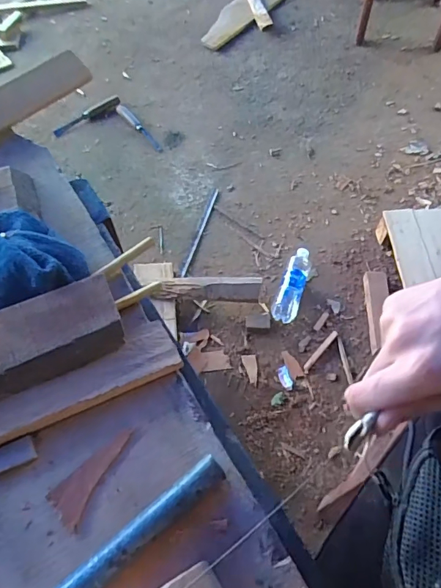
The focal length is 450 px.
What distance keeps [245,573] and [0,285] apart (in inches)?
11.64

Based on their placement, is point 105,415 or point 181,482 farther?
point 105,415

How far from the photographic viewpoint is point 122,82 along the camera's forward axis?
1.65 meters

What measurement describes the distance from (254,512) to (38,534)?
157 millimetres

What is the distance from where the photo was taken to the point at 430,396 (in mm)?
278

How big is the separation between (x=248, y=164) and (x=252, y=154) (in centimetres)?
4.5

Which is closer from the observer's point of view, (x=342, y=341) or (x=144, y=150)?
(x=342, y=341)

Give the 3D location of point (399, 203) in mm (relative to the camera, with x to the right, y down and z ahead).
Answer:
(529, -267, 1308)

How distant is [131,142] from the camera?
1.47m

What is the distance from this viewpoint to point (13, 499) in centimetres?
34.2

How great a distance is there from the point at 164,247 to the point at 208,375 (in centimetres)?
39.9

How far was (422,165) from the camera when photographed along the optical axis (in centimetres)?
137.9

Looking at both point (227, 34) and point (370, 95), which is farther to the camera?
point (227, 34)

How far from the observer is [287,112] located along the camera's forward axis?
1521 mm

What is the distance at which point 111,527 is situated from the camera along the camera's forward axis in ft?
1.08

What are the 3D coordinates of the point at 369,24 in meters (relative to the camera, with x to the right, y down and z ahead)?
(0.563, -1.020, 1.648)

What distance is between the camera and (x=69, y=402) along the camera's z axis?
358 mm

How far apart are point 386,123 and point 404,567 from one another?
4.733 feet

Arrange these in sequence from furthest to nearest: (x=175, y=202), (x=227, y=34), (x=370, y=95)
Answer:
(x=227, y=34)
(x=370, y=95)
(x=175, y=202)

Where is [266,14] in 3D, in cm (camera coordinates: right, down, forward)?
(18.9, -113.9, 177.8)

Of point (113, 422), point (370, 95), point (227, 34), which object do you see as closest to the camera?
point (113, 422)

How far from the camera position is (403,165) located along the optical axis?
4.533 ft

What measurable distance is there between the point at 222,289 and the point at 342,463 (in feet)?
1.55
